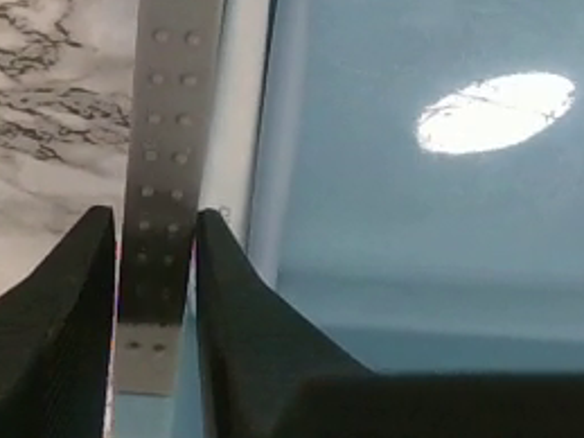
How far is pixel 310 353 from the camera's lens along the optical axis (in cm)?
8.9

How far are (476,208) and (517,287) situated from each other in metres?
0.031

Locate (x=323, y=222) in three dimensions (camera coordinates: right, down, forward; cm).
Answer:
(0.8, 0.1, 23.8)

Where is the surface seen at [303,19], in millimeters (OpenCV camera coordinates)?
(3, -46, 203)

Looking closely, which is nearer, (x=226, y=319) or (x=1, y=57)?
(x=226, y=319)

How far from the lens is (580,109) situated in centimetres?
22.5

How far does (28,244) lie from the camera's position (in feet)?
0.775

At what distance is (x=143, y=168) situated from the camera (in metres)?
0.130

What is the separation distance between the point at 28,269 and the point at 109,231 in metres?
0.112

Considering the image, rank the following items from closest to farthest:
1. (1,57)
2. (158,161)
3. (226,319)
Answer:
(226,319)
(158,161)
(1,57)

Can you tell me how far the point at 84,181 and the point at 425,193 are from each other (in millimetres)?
88

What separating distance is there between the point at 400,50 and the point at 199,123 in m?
0.095

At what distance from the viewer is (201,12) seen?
120 millimetres

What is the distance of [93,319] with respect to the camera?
123 mm

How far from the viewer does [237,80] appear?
0.195 m

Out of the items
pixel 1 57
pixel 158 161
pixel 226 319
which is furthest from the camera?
pixel 1 57

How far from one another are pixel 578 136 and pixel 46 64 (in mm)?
134

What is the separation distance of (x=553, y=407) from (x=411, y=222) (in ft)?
0.675

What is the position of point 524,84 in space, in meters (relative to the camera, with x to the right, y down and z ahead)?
(0.056, -0.033, 0.219)

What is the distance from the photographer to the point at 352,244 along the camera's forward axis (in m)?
0.243

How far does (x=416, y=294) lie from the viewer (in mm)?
255
